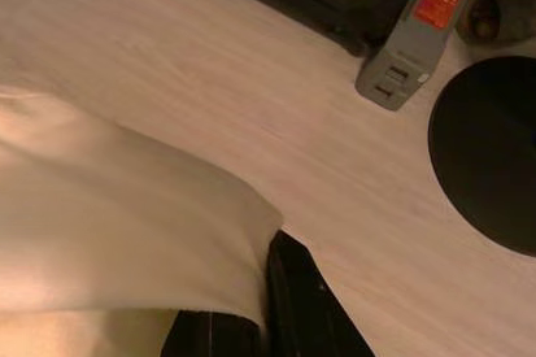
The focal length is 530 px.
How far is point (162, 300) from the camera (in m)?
0.077
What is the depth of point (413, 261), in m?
0.752
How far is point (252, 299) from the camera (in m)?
0.078
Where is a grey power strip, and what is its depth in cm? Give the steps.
Position in the image: (409, 40)
Edge pixels: (394, 28), (439, 59)
Apparent size = √((439 - 394)² + (59 - 28)²) = 55 px
Real size ≈ 7.2 cm
Depth = focal length · real size / apparent size = 530 · 7.2 / 55 = 69.4 cm
